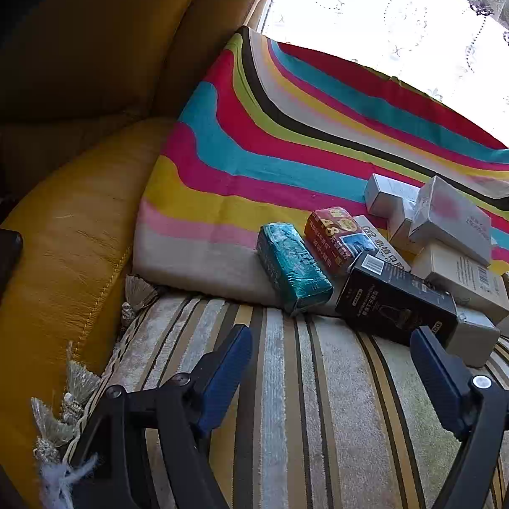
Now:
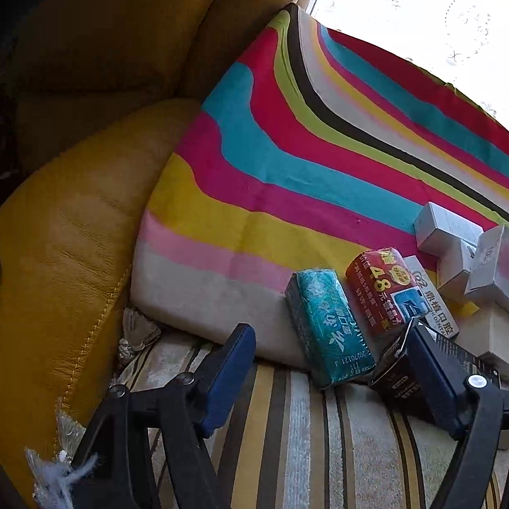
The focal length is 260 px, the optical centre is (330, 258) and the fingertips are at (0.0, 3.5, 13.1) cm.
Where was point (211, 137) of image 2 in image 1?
[188, 143]
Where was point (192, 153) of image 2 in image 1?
[174, 155]
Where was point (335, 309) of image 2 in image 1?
[295, 248]
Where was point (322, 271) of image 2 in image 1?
[283, 224]
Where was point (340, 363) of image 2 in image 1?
[302, 284]
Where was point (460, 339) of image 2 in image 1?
[411, 272]
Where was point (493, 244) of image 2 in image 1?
[428, 194]
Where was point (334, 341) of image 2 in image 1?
[296, 268]
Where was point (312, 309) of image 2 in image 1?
[276, 248]
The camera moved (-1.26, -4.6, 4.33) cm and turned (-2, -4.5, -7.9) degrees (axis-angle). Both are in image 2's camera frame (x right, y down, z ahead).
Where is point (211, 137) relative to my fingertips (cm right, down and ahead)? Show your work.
In image 1: (188, 143)
Lens distortion: too large to triangulate
Depth ~ 17.9 cm
Right of the camera ~ -9.7 cm
Down from the camera ~ -9.9 cm
From the fingertips = (right, down, depth) - fingertips = (-9.7, -9.9, 17.9) - (0.0, 3.5, 13.1) = (-9.7, -13.4, 4.8) cm
Is that point where the fingertips would close? no
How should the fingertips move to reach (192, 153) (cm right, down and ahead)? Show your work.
In image 1: (174, 155)
Lens distortion: too large to triangulate
Depth ~ 16.6 cm
Right of the camera ~ -10.5 cm
Down from the camera ~ -8.1 cm
From the fingertips = (right, down, depth) - fingertips = (-10.5, -8.1, 16.6) - (0.0, 3.5, 13.1) = (-10.5, -11.6, 3.5) cm
Is that point where the fingertips would close? no
